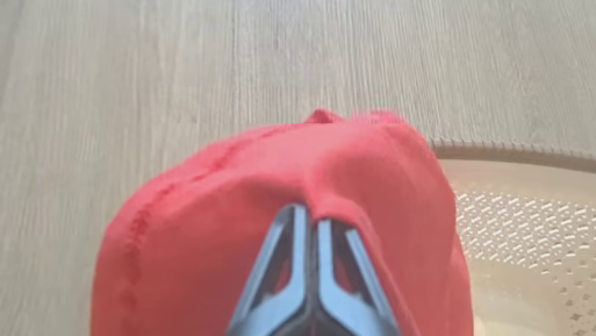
Give me the depth of point column 81, row 100. (in millimeters) Answer in a sentence.
Answer: From the viewpoint of this photo, point column 81, row 100 is 492 mm away.
Tell me how far into the scene point column 11, row 274 sits, measured from the camera. (in millimeters) Answer in a sentence.
Answer: The camera sees point column 11, row 274 at a depth of 427 mm.
Where along the depth axis is point column 38, row 229, counting from the camera? (in millimeters) Answer in a sentence.
Answer: Seen from the camera, point column 38, row 229 lies at a depth of 443 mm.
